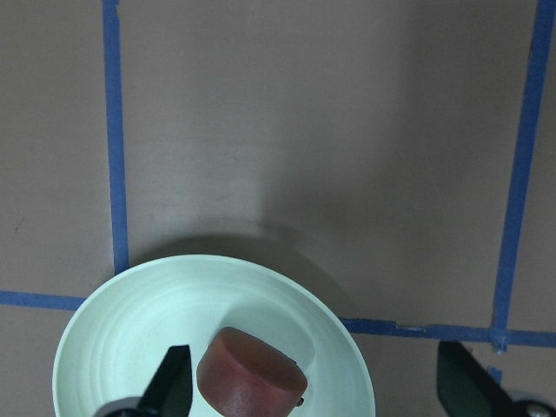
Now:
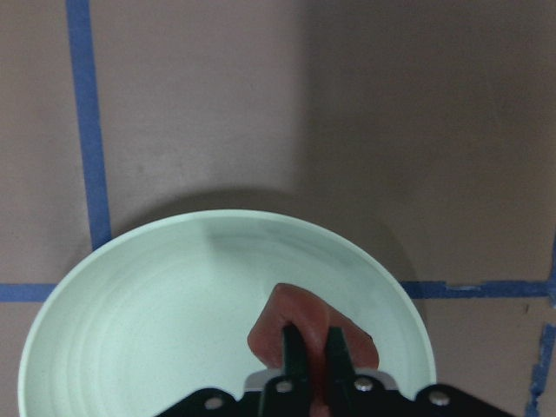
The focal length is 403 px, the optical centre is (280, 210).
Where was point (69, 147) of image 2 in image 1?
[102, 198]
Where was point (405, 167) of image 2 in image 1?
[359, 225]
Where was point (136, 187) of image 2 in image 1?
[148, 230]
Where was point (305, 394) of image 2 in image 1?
on the gripper
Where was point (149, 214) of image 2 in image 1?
[157, 250]
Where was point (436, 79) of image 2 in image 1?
[384, 156]
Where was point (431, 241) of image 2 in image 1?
[382, 287]
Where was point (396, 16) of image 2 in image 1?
[350, 107]
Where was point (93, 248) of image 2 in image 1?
[114, 274]
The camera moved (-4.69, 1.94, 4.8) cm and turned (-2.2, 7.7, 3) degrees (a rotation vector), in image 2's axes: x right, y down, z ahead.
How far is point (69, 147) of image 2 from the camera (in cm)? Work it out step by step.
Same point in image 1: (102, 198)
Lens distortion: small
Corrected for the turn = (102, 198) rotated by (2.2, -7.7, -3) degrees = (32, 193)
Parallax in y = 193 - 147 = 46 px
Pixels from centre = 193 - 210 = -17 px
Depth = (focal length * move down - pixels from centre * move ahead) / parallax = (403 * 1.94 - (-17) * 4.8) / 46 = (781.82 - (-81.6)) / 46 = 863.42 / 46 = 18.8 cm
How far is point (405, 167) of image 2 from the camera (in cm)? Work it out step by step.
Same point in image 1: (359, 225)
Lens distortion: small
Corrected for the turn = (359, 225) rotated by (2.2, -7.7, -3) degrees = (304, 207)
Parallax in x = 304 - 405 = -101 px
Pixels from centre = 304 - 280 = 24 px
Depth = (focal length * move right - pixels from centre * move ahead) / parallax = (403 * (-4.69) - 24 * 4.8) / (-101) = (-1890.07 - 115.2) / (-101) = -2005.27 / (-101) = 19.9 cm
